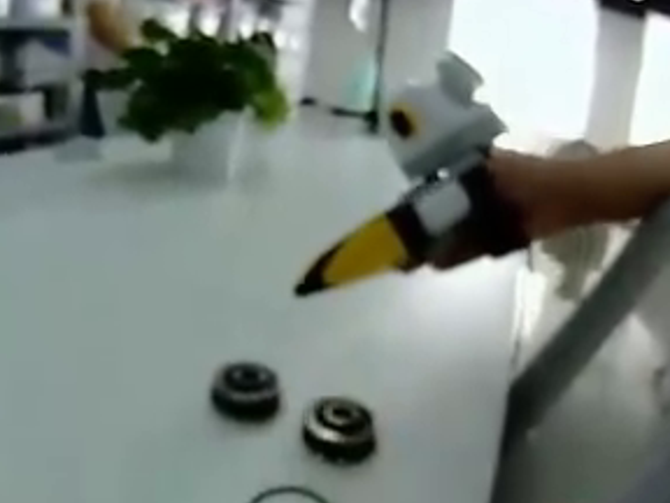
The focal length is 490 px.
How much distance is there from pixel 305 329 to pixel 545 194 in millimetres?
216

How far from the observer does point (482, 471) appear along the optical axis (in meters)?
0.262

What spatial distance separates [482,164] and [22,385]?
0.336 m

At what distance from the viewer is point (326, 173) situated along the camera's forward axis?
110.6cm

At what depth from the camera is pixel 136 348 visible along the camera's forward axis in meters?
0.335

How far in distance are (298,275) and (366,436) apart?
0.879 ft

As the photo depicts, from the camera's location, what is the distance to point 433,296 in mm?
503

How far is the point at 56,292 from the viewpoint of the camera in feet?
1.303

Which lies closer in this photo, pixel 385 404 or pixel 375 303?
pixel 385 404

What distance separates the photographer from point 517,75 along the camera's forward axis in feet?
15.348

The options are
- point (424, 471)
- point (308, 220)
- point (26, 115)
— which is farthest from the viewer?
point (26, 115)

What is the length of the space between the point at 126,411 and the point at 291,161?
969mm

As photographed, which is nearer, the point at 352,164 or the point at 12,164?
the point at 12,164

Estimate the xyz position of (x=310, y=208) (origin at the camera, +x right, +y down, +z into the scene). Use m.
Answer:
(-0.038, -0.068, 0.776)

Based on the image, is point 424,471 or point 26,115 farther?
point 26,115

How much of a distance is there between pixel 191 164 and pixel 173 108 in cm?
12.6

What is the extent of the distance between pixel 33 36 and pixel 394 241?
2.966 metres

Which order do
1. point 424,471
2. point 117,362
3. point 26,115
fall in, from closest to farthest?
point 424,471 → point 117,362 → point 26,115

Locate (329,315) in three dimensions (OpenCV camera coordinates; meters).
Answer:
(-0.005, 0.056, 0.430)

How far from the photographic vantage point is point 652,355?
0.248m

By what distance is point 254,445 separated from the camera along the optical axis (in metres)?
0.259

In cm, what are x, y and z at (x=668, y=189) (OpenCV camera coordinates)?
(24.4, -5.0, 30.0)

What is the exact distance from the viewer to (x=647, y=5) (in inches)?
153.45
